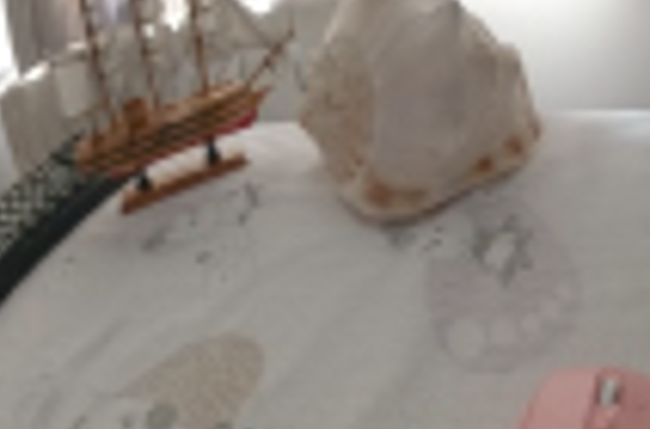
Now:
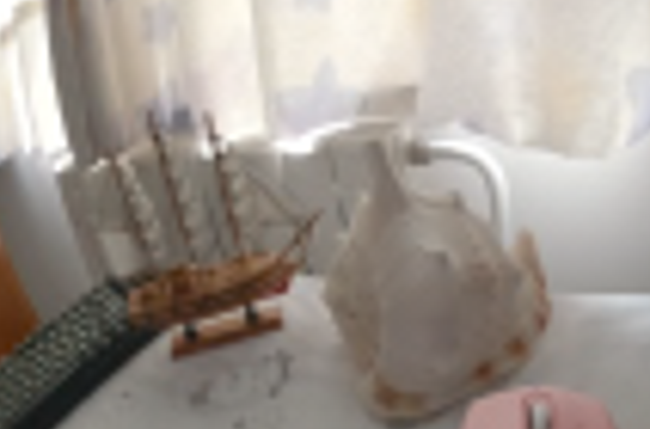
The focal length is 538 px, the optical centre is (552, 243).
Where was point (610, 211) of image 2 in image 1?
[577, 61]
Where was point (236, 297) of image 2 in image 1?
[198, 127]
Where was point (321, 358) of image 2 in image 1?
[295, 182]
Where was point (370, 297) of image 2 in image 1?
[362, 79]
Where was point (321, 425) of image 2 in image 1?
[302, 240]
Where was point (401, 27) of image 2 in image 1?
out of view
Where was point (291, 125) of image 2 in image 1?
out of view
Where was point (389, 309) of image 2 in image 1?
[386, 84]
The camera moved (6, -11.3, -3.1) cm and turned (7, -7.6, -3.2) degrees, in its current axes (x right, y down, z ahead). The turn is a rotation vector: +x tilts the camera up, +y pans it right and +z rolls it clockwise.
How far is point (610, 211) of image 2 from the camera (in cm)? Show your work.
Match in image 1: (577, 61)
Lens distortion: too large to triangulate
Depth ≈ 76.1 cm
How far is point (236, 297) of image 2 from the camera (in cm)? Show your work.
Match in image 1: (198, 127)
Lens distortion: too large to triangulate
Depth ≈ 44.4 cm
